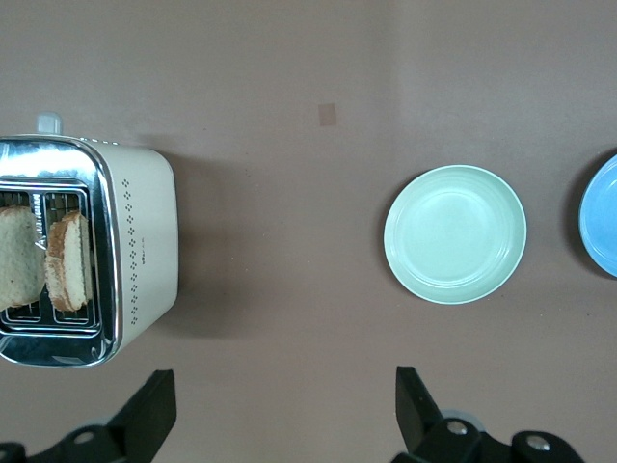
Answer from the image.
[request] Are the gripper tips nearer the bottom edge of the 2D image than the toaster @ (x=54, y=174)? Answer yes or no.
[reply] yes
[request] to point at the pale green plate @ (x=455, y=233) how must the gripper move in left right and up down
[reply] 21.7 cm to the right, 3.2 cm up
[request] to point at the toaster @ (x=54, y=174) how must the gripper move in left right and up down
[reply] 24.4 cm to the left, 10.5 cm up
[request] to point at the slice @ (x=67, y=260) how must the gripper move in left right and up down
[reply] 22.2 cm to the left, 2.2 cm up
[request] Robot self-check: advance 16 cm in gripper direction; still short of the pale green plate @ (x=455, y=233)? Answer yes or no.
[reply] yes
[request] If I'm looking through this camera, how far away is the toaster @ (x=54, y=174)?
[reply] 36.5 cm
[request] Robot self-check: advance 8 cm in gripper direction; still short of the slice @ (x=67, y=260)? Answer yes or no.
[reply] yes
